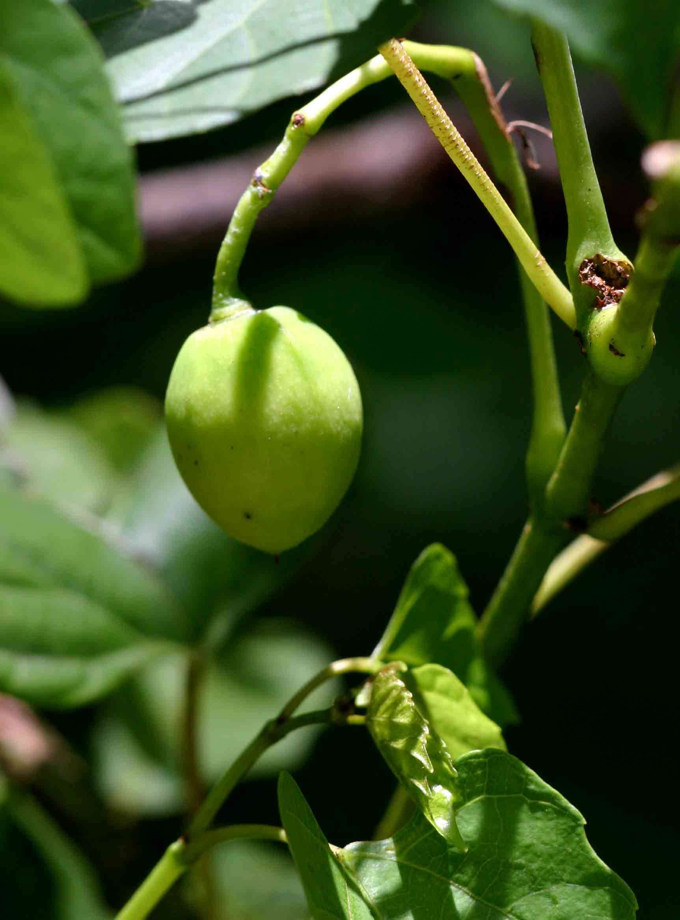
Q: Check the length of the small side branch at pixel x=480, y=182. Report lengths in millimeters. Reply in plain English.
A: The length of the small side branch at pixel x=480, y=182 is about 36 mm.
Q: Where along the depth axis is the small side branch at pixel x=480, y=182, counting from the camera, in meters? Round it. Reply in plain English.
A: The z-distance from the camera to the small side branch at pixel x=480, y=182 is 0.16 m.
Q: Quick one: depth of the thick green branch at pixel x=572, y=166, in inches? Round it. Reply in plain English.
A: The thick green branch at pixel x=572, y=166 lies at roughly 6 in from the camera.
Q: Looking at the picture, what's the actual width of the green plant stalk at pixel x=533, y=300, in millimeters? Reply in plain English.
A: A gripper closing on the green plant stalk at pixel x=533, y=300 needs an opening of about 4 mm.
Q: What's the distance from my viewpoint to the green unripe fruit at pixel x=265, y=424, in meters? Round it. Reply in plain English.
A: The range from the camera to the green unripe fruit at pixel x=265, y=424 is 0.17 m.
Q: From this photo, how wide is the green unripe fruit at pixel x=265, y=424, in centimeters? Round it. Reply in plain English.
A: A gripper closing on the green unripe fruit at pixel x=265, y=424 needs an opening of about 2 cm.
